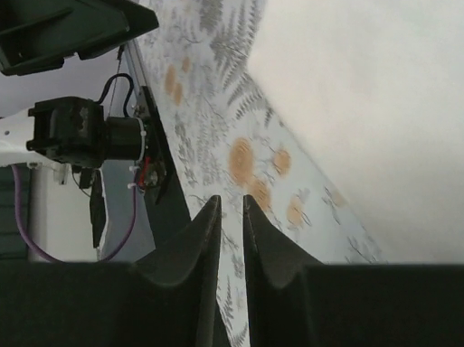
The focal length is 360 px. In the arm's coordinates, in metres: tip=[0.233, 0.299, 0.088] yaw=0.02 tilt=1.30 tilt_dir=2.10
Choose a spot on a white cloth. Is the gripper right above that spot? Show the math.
White cloth: pixel (388, 55)
Going straight down, the gripper lands at: (346, 202)
Error right in the picture ~ 0.032 m
Error up in the picture ~ 0.066 m
Picture right, in the arm's axes = (cos(yaw), sin(yaw)) = (cos(0.02), sin(0.02)) = (1.000, 0.020)
Picture up, in the arm's axes = (-sin(yaw), cos(yaw)) = (-0.020, 1.000)
Move = error right * picture right + error up * picture up = 0.032 * (1.000, 0.020) + 0.066 * (-0.020, 1.000) = (0.031, 0.067) m
New position = tip + move = (0.233, 0.299) + (0.031, 0.067) = (0.264, 0.366) m
Length of the move = sqrt(0.031**2 + 0.067**2) = 0.074 m
Lined up (within 0.02 m)? 0.074 >= 0.02, so no
